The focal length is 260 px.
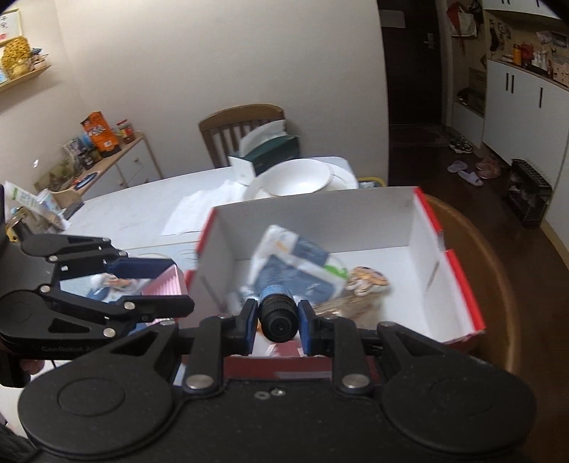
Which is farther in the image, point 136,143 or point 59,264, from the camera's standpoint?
point 136,143

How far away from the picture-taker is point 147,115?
3.852ft

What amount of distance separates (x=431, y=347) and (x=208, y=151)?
1389 millimetres

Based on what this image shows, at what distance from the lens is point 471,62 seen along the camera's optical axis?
1.501 metres

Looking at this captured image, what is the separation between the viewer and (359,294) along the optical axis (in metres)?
0.301

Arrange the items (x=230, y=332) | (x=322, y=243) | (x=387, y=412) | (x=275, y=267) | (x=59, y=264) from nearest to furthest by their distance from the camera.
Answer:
(x=387, y=412) → (x=230, y=332) → (x=59, y=264) → (x=275, y=267) → (x=322, y=243)

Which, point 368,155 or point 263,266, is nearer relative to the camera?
point 263,266

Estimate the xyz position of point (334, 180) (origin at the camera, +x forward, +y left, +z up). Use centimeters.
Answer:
(47.5, -10.4, 11.6)

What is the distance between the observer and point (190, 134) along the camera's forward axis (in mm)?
1257

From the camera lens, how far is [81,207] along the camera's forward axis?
0.787 metres

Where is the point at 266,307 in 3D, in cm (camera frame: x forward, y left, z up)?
(12.9, 0.6, -3.2)

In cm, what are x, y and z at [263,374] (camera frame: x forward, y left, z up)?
(21.3, 1.3, -11.5)

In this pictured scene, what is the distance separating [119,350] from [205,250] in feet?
0.814

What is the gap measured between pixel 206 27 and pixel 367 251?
118.9 cm

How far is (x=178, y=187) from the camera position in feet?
2.205

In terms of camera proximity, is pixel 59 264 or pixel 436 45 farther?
pixel 436 45

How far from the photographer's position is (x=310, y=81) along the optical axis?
1.042 metres

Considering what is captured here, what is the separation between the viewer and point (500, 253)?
1138 mm

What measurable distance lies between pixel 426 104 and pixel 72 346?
320.4 cm

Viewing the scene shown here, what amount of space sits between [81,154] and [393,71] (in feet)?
9.043

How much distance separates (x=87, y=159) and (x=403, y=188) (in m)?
1.428

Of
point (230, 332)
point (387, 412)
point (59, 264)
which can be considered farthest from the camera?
point (59, 264)

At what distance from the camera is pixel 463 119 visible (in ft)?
6.483
